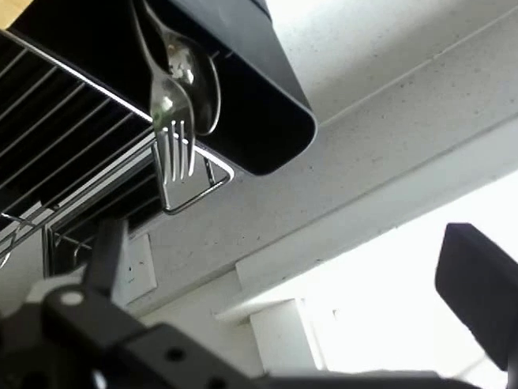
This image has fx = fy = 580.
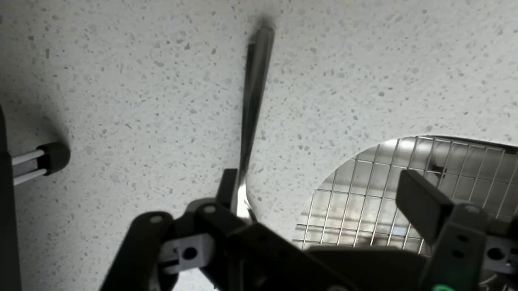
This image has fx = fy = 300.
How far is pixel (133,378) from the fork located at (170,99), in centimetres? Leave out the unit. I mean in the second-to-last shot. 22.7
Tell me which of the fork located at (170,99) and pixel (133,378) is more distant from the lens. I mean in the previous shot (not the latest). fork located at (170,99)
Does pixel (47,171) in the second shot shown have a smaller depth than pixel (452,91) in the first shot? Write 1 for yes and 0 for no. 1
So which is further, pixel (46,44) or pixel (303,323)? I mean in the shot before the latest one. pixel (303,323)
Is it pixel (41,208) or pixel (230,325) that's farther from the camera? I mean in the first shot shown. pixel (230,325)
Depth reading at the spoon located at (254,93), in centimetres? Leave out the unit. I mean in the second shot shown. 19.7
